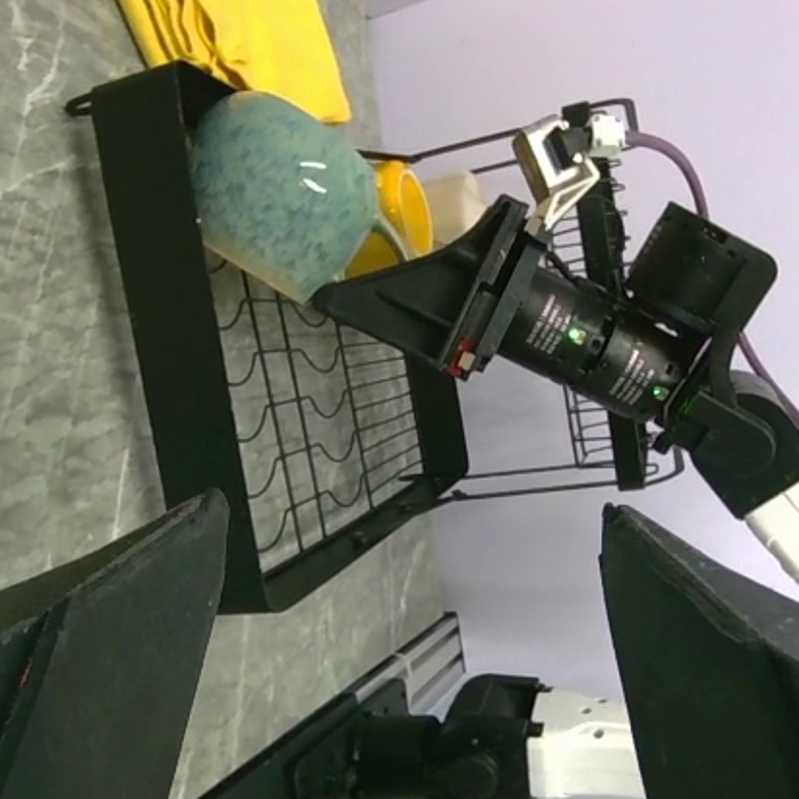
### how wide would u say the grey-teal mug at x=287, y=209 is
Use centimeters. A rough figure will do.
about 10 centimeters

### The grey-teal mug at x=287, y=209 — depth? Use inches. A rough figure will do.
about 15 inches

